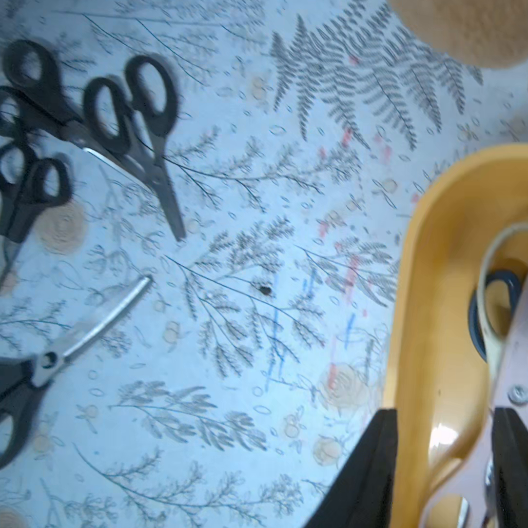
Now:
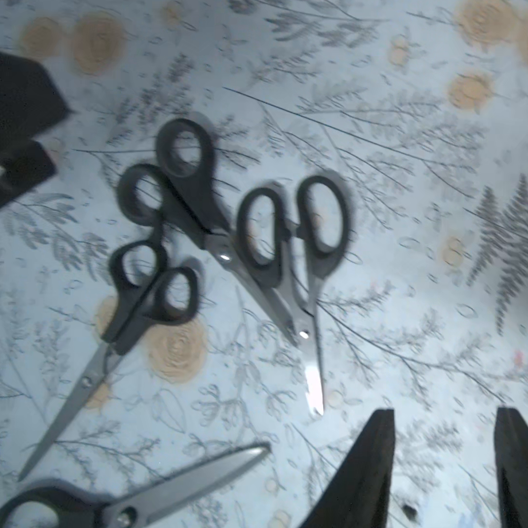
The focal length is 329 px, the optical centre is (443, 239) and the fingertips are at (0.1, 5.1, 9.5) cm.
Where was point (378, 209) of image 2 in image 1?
[196, 73]
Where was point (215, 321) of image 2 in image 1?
[88, 197]
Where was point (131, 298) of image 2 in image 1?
[12, 194]
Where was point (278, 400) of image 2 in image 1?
[150, 241]
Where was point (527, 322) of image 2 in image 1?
[323, 125]
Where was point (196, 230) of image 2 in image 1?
[52, 125]
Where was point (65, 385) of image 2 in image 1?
out of view
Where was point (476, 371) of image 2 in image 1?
[293, 172]
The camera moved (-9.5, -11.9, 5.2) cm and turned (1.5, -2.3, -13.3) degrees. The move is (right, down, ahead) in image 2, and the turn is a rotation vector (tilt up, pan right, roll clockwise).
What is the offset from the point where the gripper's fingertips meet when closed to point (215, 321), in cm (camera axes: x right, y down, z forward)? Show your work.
Match in image 1: (88, 197)
Lens distortion: small
With the camera's turn undone = (88, 197) rotated by (-1.5, 2.3, 13.3) degrees = (134, 132)
Disparity in y = 132 - 321 = -189 px
Pixels from centre = 132 - 239 = -107 px
Depth = (focal length * move down - pixels from centre * move ahead) / disparity = (329 * (-11.9) - (-107) * 5.2) / (-189) = (-3915.1 - (-556.4)) / (-189) = -3358.7 / (-189) = 17.8 cm
Right of the camera ~ -12.4 cm
Down from the camera ~ 4.2 cm
Offset = (right, down, depth) - fingertips = (-12.4, 4.2, 17.8) - (0.1, 5.1, 9.5) = (-12.5, -0.9, 8.3) cm
Is that point where the fingertips would close? no
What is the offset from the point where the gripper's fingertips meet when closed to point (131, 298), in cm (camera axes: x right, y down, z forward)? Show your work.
Match in image 1: (12, 194)
Lens distortion: small
With the camera's turn undone = (12, 194) rotated by (-1.5, 2.3, 13.3) degrees = (68, 114)
Disparity in y = 114 - 298 = -184 px
Pixels from centre = 114 - 239 = -125 px
Depth = (focal length * move down - pixels from centre * move ahead) / disparity = (329 * (-11.9) - (-125) * 5.2) / (-184) = (-3915.1 - (-650)) / (-184) = -3265.1 / (-184) = 17.7 cm
Right of the camera ~ -16.9 cm
Down from the camera ~ 3.0 cm
Offset = (right, down, depth) - fingertips = (-16.9, 3.0, 17.7) - (0.1, 5.1, 9.5) = (-17.0, -2.1, 8.2) cm
Is that point where the fingertips would close? no
